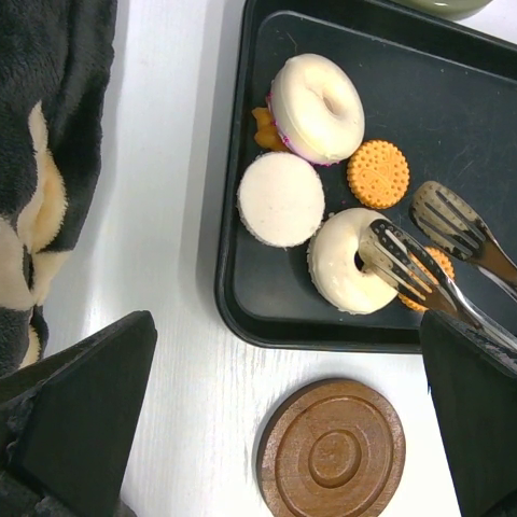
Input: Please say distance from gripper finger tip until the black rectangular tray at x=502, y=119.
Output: Straight-line range from the fingertips to the black rectangular tray at x=502, y=119: 12.7 inches.
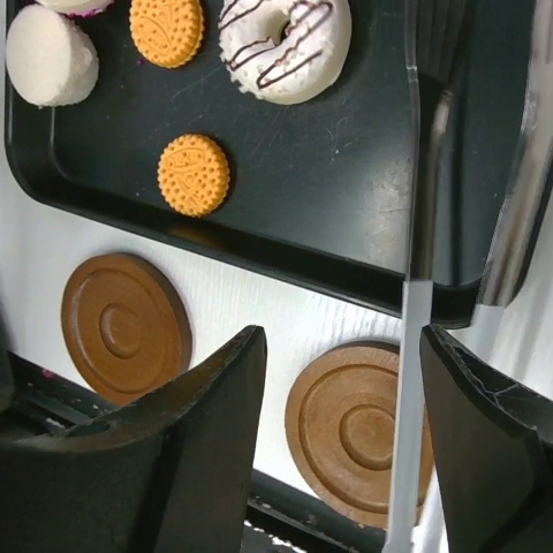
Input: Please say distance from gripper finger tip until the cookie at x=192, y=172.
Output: Straight-line range from the fingertips to the cookie at x=192, y=172: 7.3 inches.
